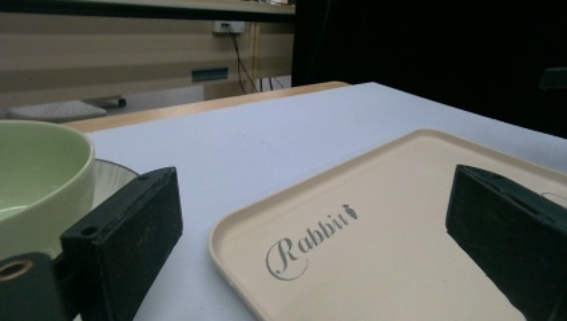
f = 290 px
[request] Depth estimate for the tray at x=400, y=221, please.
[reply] 25.0 centimeters
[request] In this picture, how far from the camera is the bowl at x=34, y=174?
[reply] 19.6 centimeters
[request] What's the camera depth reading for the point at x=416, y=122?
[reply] 47.8 centimeters
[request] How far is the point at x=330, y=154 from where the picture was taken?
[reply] 35.0 centimeters
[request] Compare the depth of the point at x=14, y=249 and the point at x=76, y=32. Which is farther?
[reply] The point at x=76, y=32
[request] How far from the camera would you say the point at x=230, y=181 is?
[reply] 28.0 centimeters
